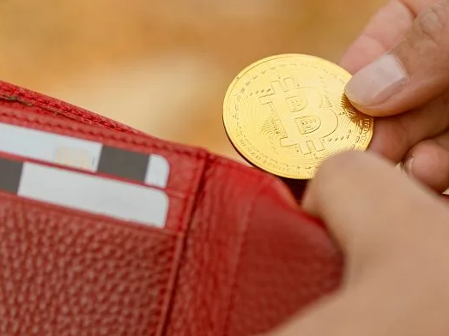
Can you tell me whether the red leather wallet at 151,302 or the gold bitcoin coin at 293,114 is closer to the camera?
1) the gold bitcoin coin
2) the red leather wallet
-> 2)
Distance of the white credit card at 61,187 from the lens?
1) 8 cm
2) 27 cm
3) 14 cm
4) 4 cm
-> 2)
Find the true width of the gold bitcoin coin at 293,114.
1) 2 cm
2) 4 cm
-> 2)
